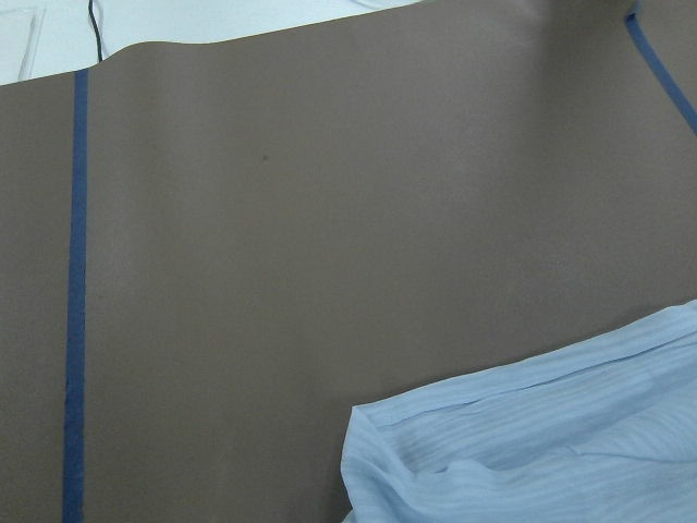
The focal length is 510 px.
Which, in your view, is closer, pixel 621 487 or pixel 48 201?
pixel 621 487

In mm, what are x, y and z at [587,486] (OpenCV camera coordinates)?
(110, 102, 233)

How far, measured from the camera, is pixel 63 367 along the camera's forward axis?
0.274 metres

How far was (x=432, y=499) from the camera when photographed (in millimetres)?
232

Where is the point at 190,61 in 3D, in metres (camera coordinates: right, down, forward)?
(-0.117, -0.149, 0.371)

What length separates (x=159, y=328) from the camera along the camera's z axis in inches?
11.07

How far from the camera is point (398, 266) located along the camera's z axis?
29.2 centimetres

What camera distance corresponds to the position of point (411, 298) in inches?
11.13

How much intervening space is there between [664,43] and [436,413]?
1.034 feet

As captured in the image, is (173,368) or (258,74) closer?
(173,368)

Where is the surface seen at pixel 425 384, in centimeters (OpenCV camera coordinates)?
(3.9, 6.2, 26.1)

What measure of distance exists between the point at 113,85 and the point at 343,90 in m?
0.166

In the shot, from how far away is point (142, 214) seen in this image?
1.034 ft

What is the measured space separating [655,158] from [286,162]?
23.3 cm

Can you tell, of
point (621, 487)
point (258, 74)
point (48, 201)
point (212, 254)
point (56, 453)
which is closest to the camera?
point (621, 487)

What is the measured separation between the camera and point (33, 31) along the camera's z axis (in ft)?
1.813

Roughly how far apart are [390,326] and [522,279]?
80 mm

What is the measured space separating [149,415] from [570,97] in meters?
0.326

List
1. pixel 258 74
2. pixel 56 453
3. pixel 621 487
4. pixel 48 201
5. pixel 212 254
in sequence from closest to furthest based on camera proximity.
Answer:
1. pixel 621 487
2. pixel 56 453
3. pixel 212 254
4. pixel 48 201
5. pixel 258 74

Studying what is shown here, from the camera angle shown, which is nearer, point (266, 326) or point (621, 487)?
point (621, 487)

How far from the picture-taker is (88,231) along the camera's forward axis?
31.1cm

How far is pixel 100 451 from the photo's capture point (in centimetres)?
25.3

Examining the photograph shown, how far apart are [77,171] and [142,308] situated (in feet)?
0.377
